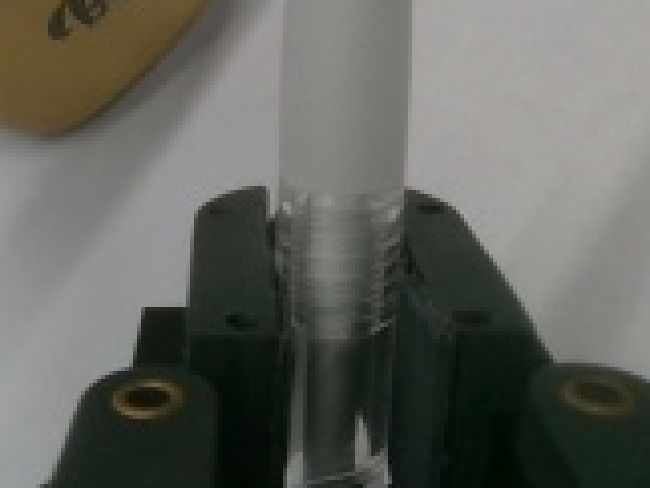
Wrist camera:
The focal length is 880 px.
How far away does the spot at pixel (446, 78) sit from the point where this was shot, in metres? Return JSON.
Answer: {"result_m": 0.185}
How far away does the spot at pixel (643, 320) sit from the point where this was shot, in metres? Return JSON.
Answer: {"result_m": 0.159}
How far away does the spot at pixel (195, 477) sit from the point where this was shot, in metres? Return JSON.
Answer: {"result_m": 0.063}
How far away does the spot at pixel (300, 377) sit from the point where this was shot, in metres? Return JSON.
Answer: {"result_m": 0.087}
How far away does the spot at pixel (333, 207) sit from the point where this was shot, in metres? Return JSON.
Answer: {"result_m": 0.082}
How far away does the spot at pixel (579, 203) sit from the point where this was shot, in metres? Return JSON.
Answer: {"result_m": 0.169}
